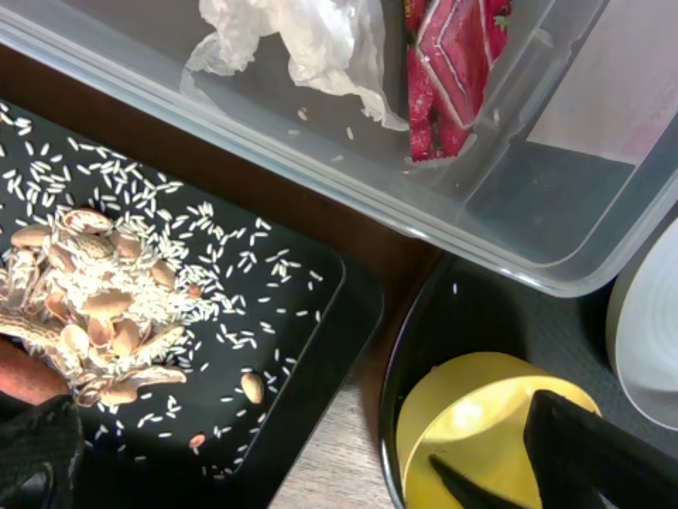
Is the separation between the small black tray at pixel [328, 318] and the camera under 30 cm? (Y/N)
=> Y
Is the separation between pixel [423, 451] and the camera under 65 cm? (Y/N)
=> Y
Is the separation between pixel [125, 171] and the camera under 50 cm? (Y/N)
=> Y
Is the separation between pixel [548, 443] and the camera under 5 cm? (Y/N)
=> N
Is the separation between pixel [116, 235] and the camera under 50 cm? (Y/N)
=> Y
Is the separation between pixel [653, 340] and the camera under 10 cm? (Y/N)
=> N
